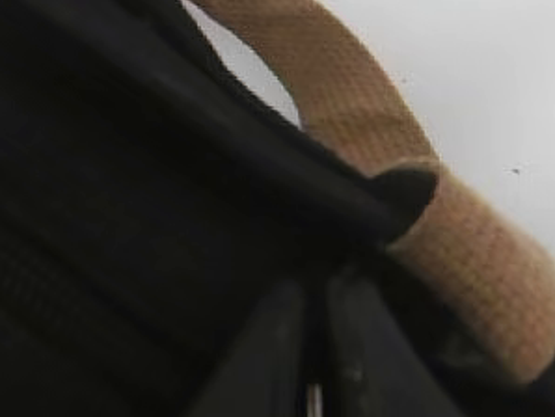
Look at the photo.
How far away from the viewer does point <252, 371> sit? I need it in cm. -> 9.5 cm
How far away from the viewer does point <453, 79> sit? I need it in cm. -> 28.9 cm
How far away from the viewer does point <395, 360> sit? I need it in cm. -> 9.6 cm
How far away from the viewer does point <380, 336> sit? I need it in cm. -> 10.2 cm
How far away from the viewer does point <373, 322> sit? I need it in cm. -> 10.5 cm
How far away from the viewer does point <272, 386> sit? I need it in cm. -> 9.2 cm
